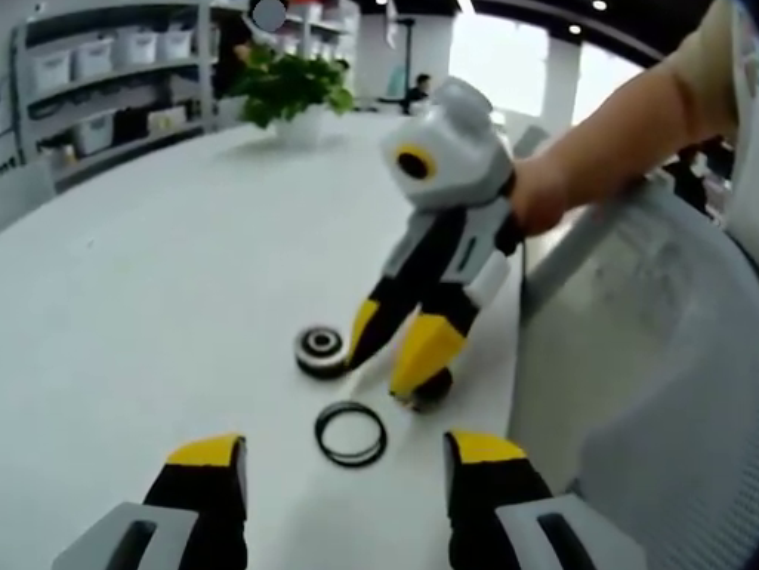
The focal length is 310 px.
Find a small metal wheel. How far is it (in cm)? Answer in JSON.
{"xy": [320, 350], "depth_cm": 22.4}
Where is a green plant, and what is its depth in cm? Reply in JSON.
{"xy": [280, 86], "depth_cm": 68.5}
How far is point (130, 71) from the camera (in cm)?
131.2
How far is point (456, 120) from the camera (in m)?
0.164
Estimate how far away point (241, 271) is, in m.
0.333
